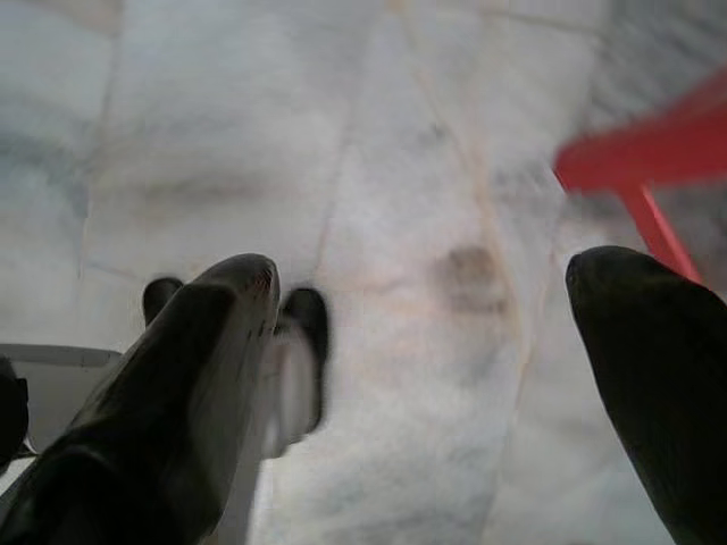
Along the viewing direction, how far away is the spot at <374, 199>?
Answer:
It's 619 millimetres away.
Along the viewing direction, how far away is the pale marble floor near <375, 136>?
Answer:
It's 608 millimetres away.
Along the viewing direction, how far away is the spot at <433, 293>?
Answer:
It's 629 millimetres away.
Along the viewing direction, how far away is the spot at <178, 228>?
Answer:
It's 607 millimetres away.
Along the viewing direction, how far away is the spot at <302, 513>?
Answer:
It's 636 millimetres away.
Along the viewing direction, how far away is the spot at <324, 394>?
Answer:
It's 623 millimetres away.
